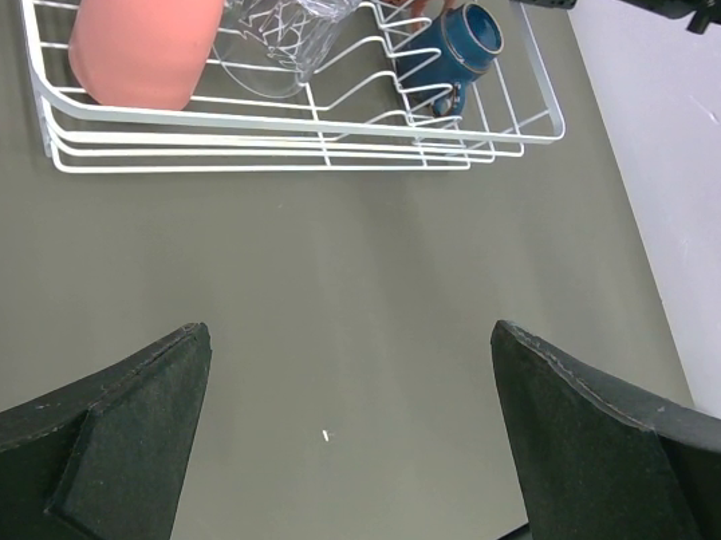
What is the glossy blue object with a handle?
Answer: It is a blue mug.
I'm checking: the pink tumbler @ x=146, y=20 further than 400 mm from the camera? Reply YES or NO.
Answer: NO
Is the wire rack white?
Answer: Yes, it is white.
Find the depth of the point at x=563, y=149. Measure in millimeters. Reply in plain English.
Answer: From where the picture was taken, the point at x=563, y=149 is about 664 mm away.
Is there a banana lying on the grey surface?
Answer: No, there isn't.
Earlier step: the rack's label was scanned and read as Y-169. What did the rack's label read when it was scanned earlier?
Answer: Y-169
